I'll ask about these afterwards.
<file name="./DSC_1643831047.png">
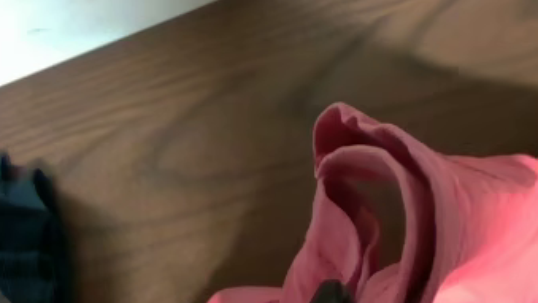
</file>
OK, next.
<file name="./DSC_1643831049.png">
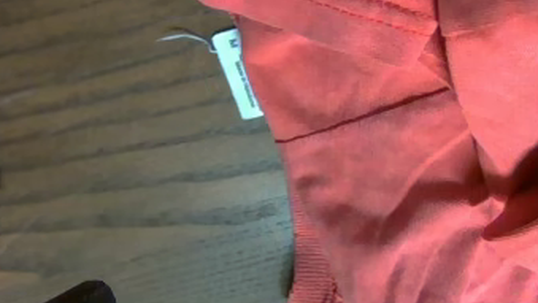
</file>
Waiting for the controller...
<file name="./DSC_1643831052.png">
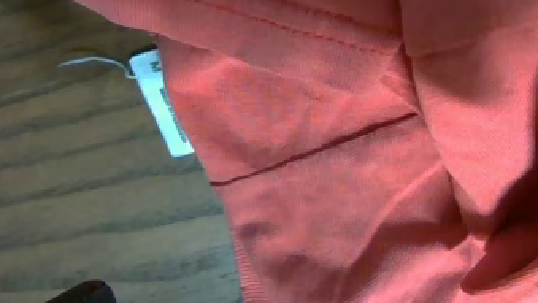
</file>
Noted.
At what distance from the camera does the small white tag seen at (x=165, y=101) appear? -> 157mm
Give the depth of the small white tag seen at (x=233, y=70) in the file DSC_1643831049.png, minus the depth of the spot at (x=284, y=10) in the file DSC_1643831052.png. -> 67mm
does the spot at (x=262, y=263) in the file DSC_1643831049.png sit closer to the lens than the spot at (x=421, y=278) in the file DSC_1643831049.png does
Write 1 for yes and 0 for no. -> 0
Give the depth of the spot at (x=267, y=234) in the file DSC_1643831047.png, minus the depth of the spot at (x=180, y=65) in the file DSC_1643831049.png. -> 172mm
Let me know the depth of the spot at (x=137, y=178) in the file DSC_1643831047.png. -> 380mm
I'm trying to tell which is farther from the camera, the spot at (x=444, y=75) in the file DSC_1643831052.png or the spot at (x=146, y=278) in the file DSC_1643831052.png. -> The spot at (x=146, y=278) in the file DSC_1643831052.png
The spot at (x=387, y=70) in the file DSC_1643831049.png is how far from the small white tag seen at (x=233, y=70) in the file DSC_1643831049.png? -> 54mm
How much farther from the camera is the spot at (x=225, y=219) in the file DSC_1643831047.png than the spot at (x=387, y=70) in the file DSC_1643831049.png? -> 196mm
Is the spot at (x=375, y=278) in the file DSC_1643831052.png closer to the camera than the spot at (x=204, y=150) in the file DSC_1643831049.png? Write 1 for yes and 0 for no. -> 1
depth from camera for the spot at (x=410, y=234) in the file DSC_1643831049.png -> 177mm
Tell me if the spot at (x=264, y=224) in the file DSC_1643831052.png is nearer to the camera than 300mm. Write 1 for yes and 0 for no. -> 1
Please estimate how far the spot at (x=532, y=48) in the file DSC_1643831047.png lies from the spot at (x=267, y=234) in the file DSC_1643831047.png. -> 241mm
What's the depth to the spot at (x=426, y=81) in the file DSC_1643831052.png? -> 117mm
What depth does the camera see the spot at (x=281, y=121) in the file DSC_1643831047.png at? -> 375mm
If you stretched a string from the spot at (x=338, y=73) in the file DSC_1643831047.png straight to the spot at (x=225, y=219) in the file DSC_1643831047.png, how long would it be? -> 131mm
